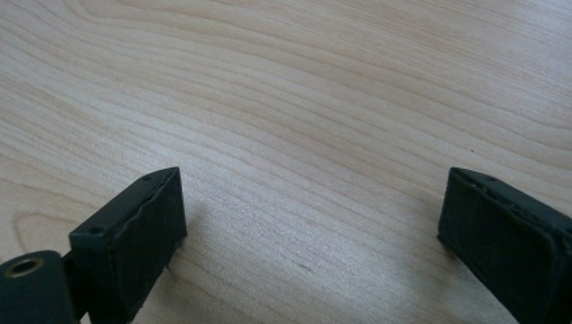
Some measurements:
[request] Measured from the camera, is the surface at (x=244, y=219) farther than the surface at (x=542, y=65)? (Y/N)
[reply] N.
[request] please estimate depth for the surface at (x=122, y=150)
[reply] Approx. 4.4 in.
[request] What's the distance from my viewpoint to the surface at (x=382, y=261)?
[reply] Approx. 3.7 in.
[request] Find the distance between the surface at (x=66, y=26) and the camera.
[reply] Approx. 5.7 in.
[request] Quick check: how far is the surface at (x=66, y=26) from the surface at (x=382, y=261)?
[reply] Approx. 7.0 in.
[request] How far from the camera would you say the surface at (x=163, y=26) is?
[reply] Approx. 5.6 in.
